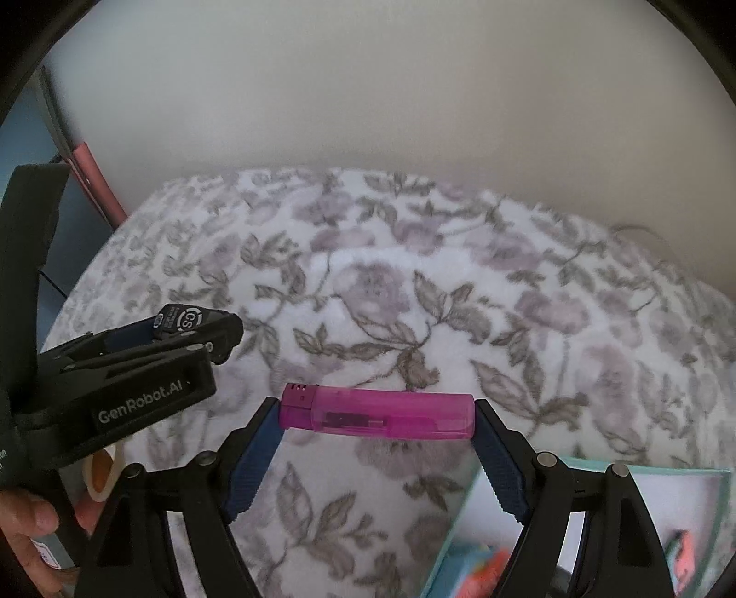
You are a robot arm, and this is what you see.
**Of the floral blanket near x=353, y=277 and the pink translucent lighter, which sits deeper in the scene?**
Farther: the floral blanket

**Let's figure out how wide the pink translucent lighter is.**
Just about 19 mm.

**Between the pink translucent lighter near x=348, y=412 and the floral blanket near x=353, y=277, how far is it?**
I'd say 154 mm.

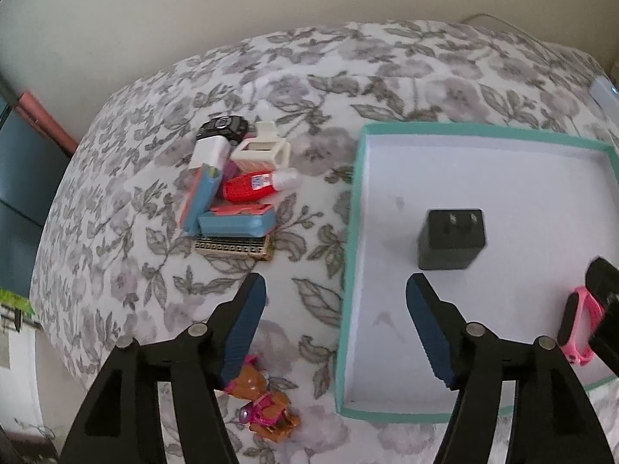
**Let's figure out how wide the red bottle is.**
Just about 26 mm.

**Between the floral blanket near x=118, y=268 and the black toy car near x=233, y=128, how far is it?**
I'd say 244 mm.

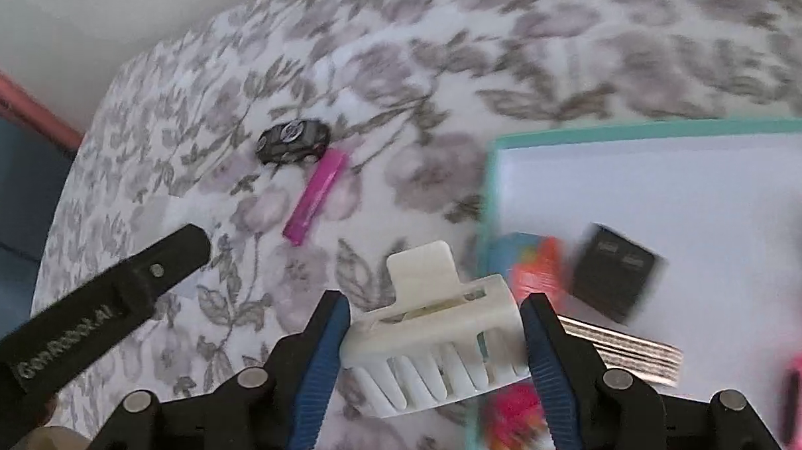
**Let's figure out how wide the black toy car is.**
Just about 34 mm.

